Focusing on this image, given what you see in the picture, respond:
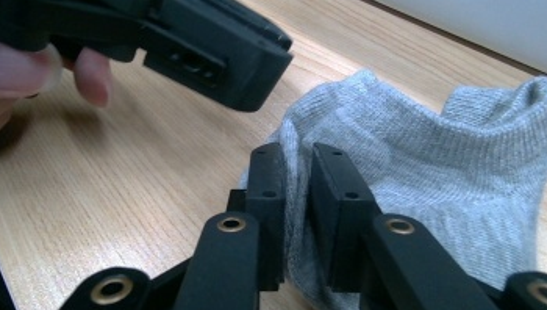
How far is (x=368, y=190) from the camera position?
7.4cm

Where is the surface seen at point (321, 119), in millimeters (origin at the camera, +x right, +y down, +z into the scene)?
(14, -10, 102)

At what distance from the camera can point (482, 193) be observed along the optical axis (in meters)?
0.089

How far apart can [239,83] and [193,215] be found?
0.168 ft

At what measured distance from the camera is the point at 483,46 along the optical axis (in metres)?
0.159

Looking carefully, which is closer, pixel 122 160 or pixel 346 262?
pixel 346 262

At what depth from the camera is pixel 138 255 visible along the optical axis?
0.115m

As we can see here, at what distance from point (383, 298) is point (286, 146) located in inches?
1.88

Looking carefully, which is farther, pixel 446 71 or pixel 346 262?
pixel 446 71

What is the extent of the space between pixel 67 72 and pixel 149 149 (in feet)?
0.251

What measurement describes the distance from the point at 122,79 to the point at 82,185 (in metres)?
0.063

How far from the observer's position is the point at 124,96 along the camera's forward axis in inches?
6.42

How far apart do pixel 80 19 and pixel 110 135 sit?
77mm

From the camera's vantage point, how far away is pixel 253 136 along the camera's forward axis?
0.143 m

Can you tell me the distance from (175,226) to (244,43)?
0.221 feet

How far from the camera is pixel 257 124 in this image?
0.147 m

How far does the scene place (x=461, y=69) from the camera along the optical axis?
0.157 metres

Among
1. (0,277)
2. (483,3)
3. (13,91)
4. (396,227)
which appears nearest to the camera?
(396,227)

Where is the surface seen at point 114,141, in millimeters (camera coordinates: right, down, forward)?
(-69, -6, 146)

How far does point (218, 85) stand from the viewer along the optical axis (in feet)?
0.338

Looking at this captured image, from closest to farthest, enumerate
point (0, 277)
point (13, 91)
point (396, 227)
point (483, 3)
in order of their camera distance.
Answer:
point (396, 227) < point (13, 91) < point (0, 277) < point (483, 3)

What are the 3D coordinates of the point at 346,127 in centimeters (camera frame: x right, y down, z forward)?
(2.1, -0.8, 10.0)

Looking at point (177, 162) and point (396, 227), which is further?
point (177, 162)
